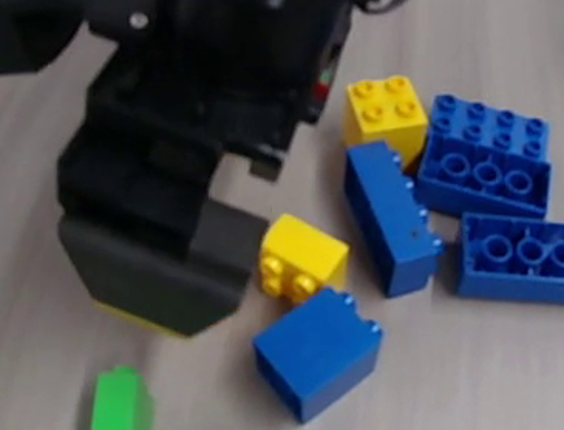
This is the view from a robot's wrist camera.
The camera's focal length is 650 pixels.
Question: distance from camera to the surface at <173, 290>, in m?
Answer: 0.192 metres

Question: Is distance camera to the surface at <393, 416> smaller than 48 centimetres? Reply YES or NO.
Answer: YES

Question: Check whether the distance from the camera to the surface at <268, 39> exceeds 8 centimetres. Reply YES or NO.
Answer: YES

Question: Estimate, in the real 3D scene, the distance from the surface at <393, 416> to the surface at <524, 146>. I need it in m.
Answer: 0.144 metres

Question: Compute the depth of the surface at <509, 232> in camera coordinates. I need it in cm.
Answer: 28.2 centimetres

